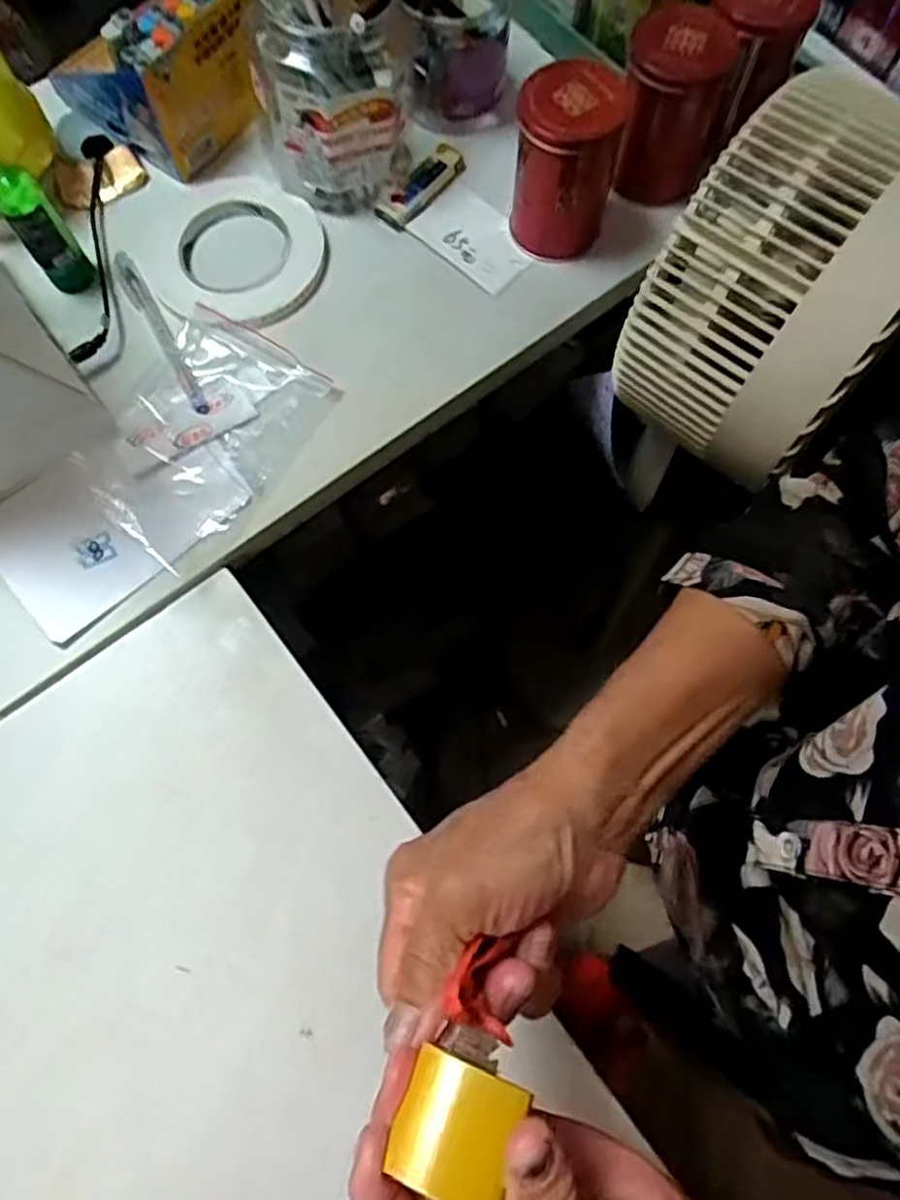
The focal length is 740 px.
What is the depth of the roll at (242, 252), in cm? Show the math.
Opposite edges: (262, 179), (187, 316)
Actual size across the line of sight ≈ 11.2 cm
Size in the image = √((262 - 187)² + (316 - 179)²) = 156 px
Distance from the camera = focal length × actual size / size in the image = 740 × 11.2 / 156 = 53.1 cm
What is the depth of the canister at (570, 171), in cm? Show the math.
Opposite edges: (589, 59), (538, 258)
Actual size across the line of sight ≈ 13.8 cm
Size in the image = √((589 - 538)² + (258 - 59)²) = 205 px
Distance from the camera = focal length × actual size / size in the image = 740 × 13.8 / 205 = 49.8 cm
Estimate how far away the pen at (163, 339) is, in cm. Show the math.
Opposite edges: (116, 254), (208, 413)
Actual size across the line of sight ≈ 12.7 cm
Size in the image = √((208 - 116)² + (413 - 254)²) = 184 px
Distance from the camera = focal length × actual size / size in the image = 740 × 12.7 / 184 = 51.1 cm
